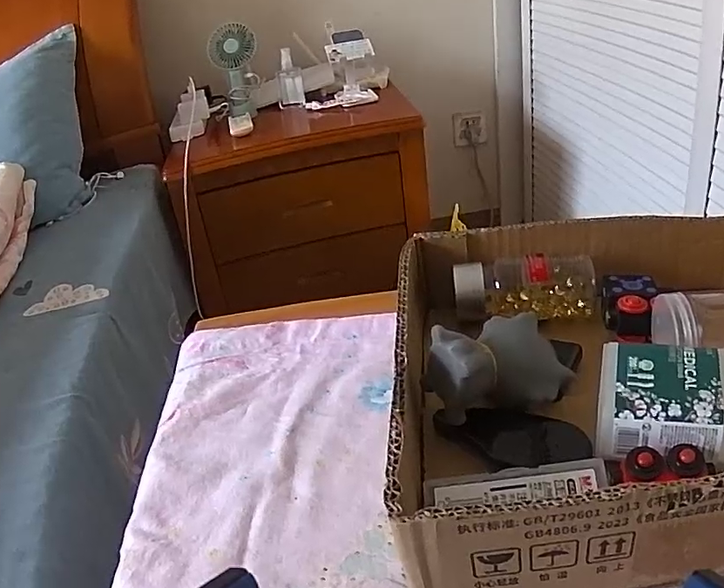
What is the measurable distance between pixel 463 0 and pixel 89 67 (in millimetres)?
843

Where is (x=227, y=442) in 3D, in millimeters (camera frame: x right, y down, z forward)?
(-87, 92, 401)

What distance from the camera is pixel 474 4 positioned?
56.65 inches

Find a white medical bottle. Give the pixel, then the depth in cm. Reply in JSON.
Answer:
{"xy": [680, 408], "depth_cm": 27.8}

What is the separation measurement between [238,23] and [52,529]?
3.434 ft

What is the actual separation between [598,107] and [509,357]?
3.224 ft

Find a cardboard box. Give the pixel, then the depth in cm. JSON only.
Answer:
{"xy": [653, 534], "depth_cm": 23.1}

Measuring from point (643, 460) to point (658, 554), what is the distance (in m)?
0.048

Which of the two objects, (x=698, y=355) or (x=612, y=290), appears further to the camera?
(x=612, y=290)

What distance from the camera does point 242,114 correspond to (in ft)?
4.184

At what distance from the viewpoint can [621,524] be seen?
0.748 feet

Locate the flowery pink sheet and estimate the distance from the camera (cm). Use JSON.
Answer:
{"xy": [270, 447], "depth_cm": 39.0}

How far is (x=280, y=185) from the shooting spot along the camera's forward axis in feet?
3.860

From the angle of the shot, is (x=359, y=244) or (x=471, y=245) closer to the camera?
(x=471, y=245)

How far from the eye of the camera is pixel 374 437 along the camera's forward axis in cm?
38.4

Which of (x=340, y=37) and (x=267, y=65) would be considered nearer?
(x=340, y=37)

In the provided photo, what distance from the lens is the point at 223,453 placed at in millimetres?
394

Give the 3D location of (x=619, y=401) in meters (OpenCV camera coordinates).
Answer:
(0.123, 0.049, 0.291)

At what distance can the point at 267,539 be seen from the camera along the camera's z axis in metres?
0.330

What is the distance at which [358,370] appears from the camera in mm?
439

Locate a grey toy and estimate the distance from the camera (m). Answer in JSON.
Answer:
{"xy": [479, 368], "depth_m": 0.319}
